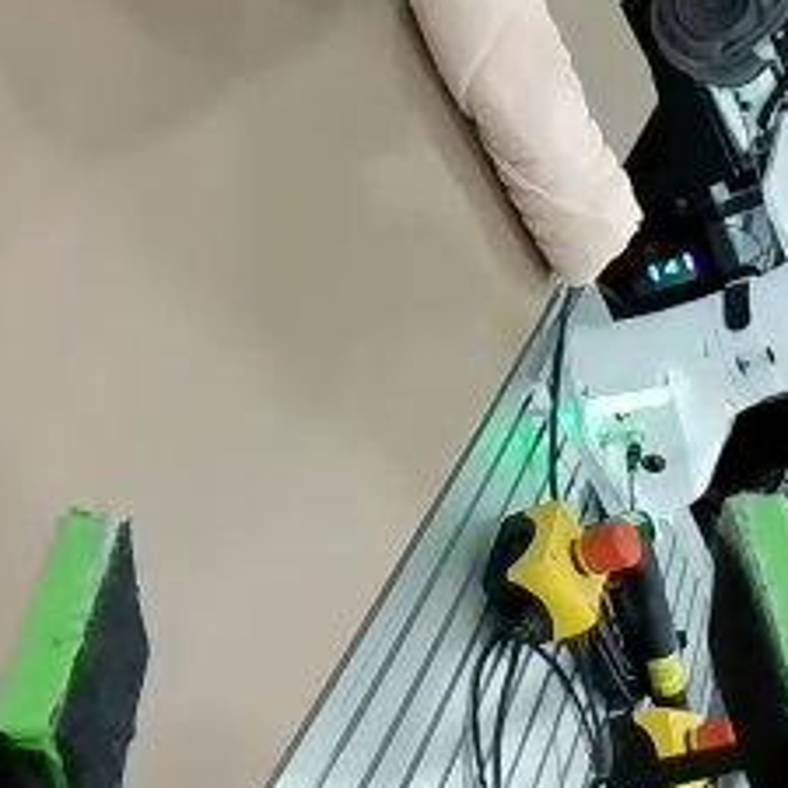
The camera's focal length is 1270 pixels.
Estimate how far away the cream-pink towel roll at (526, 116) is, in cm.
78.2
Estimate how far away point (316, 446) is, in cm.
52.2
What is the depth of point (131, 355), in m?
0.443
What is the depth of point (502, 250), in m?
0.770
